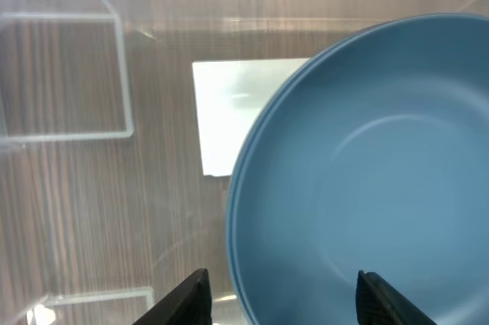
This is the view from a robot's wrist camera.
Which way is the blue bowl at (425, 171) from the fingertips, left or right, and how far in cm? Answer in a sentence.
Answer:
Measured sideways from the fingers, the position of the blue bowl at (425, 171) is 8.5 cm to the right.
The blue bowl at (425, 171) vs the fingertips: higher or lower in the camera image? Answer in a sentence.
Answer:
The blue bowl at (425, 171) is higher in the camera image.
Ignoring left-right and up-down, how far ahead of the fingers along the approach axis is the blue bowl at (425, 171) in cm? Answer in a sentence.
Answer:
The forward offset of the blue bowl at (425, 171) from the gripper's fingertips along the approach axis is 11.6 cm.
